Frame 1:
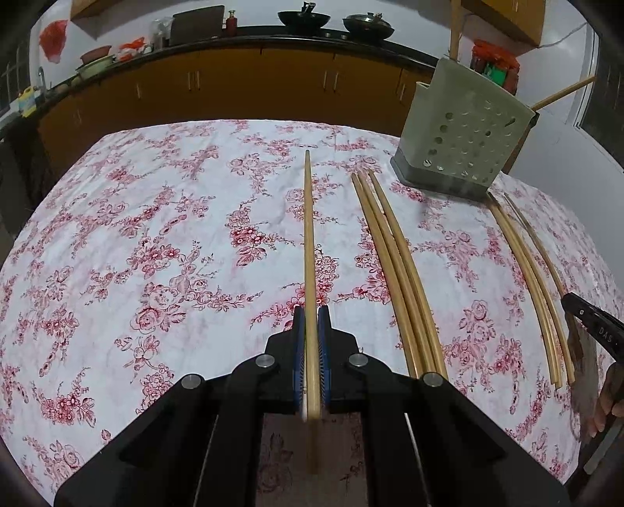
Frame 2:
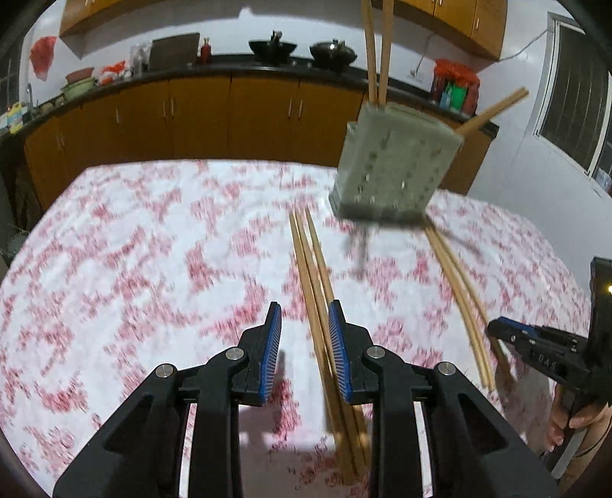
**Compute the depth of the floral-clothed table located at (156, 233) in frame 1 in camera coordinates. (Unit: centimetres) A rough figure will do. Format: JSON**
{"answer_cm": 16}

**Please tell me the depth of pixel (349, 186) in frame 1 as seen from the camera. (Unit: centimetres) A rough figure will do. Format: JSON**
{"answer_cm": 22}

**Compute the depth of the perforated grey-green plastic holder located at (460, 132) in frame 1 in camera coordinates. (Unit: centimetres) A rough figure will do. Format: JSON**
{"answer_cm": 18}

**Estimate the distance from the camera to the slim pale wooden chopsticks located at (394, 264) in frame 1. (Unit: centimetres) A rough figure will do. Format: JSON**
{"answer_cm": 16}

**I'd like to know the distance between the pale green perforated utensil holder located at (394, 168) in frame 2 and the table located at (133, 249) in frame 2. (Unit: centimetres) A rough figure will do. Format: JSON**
{"answer_cm": 30}

